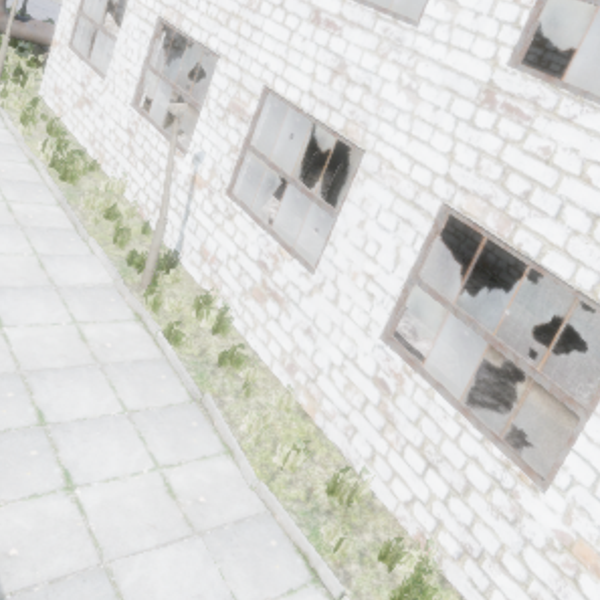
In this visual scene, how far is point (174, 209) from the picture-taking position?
43.1 feet

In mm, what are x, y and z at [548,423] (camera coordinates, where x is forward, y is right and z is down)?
(11656, 4531, 2164)

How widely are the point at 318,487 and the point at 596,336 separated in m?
10.2

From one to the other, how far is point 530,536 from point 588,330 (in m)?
10.1

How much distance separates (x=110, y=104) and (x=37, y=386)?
351 inches

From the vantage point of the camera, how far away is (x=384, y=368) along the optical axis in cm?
892

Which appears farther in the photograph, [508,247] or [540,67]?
[540,67]

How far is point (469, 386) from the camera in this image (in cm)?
1180

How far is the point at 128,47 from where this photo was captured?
1478 cm

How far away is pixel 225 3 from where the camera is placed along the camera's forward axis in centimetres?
1180

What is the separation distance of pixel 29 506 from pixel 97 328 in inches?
134

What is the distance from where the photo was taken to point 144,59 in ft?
46.6

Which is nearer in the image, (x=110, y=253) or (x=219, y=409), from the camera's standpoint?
(x=219, y=409)

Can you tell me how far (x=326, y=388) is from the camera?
982 centimetres

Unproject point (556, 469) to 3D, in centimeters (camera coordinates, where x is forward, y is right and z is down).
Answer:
(708, 282, 180)

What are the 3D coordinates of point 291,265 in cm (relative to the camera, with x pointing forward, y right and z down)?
(1038, -8, -60)

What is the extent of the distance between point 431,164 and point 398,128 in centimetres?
81

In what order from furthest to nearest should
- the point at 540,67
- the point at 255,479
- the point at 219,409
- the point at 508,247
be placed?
1. the point at 540,67
2. the point at 219,409
3. the point at 255,479
4. the point at 508,247

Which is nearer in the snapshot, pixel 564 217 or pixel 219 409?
pixel 564 217

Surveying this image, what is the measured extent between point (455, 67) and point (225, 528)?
242 inches

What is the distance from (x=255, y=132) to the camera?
11.3 m

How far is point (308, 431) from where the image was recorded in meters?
9.78

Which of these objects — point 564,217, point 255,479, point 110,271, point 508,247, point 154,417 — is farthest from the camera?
point 110,271
